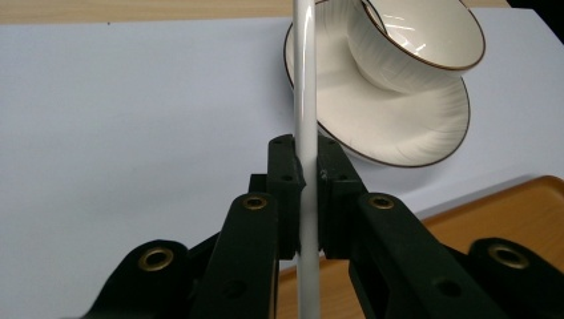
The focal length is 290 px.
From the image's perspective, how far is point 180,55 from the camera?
0.235m

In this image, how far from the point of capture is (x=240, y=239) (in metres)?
0.060

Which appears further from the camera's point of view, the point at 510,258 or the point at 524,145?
the point at 524,145

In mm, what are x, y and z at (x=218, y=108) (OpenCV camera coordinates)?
(-48, -39, 223)

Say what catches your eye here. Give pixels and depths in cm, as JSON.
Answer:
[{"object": "plate", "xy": [399, 126], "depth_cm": 26.4}, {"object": "white chopstick", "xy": [306, 100], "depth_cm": 9.7}]

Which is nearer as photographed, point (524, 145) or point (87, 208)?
point (87, 208)

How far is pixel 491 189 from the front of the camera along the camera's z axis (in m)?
0.271

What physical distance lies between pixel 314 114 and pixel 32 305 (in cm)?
17.3

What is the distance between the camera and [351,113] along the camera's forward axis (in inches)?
9.94

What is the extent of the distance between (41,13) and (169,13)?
9.4 cm

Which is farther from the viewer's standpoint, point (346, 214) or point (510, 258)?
point (346, 214)

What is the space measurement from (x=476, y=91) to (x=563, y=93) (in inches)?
6.02

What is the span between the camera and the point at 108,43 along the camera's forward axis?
0.729ft

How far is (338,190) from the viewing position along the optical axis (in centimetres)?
7.9

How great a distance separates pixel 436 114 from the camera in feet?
0.892

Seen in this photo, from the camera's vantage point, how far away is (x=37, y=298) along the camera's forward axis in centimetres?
14.8

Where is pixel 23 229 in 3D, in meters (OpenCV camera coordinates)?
(-0.142, 0.039, 0.158)

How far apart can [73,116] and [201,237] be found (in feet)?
0.384
